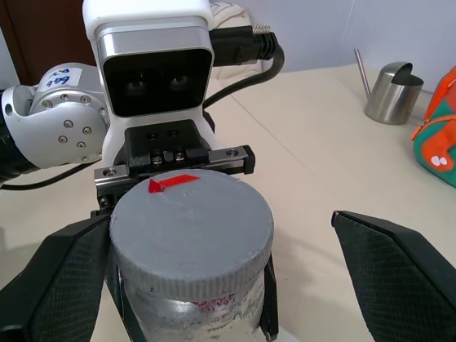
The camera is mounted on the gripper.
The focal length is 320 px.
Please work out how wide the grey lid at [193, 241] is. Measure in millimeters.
~47 mm
